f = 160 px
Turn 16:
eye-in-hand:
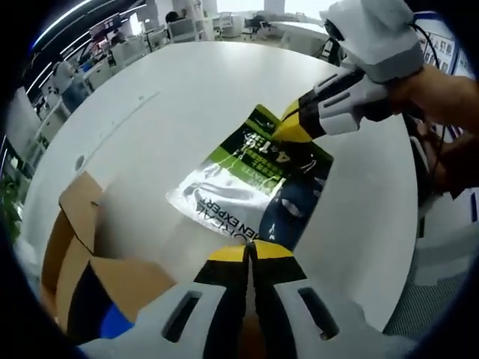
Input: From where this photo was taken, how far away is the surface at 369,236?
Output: 13.4 centimetres
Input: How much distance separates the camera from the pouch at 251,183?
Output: 15.5 centimetres
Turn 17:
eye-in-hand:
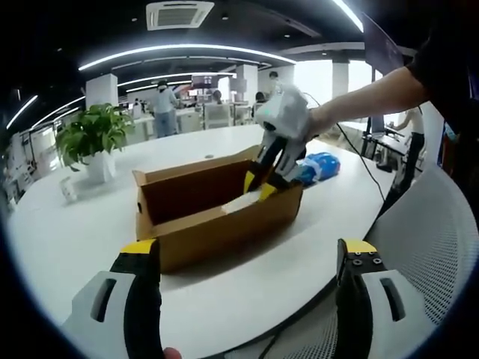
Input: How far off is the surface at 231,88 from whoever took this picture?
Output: 361.6 centimetres
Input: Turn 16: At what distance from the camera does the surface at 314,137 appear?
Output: 14.1 centimetres
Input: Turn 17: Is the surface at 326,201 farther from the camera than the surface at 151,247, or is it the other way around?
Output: The surface at 326,201
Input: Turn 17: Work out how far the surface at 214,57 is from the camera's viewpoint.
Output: 450.4 centimetres
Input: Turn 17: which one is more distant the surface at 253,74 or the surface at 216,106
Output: The surface at 253,74
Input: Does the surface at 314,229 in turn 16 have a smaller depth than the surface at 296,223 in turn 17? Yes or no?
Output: Yes
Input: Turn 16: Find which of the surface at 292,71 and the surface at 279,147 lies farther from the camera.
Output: The surface at 292,71
